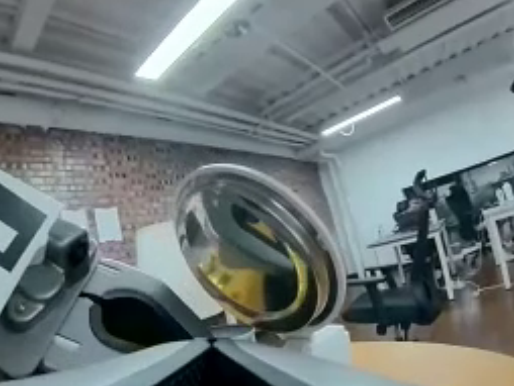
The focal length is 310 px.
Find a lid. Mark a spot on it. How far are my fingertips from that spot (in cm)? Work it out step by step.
Where the fingertips would meet: at (196, 336), depth ≈ 10.7 cm
Lid: at (251, 243), depth ≈ 18.4 cm
Ahead = object depth − fingertip depth = 18.4 − 10.7 = 7.7 cm
Right of the fingertips ≈ 2.9 cm
Down from the fingertips ≈ -2.2 cm
Total distance = √(ahead² + right² + down²) = √(7.7² + 2.9² + (-2.2)²) = 8.5 cm
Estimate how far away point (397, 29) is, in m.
2.500
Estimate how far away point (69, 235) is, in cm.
17.2
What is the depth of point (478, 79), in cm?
345.2
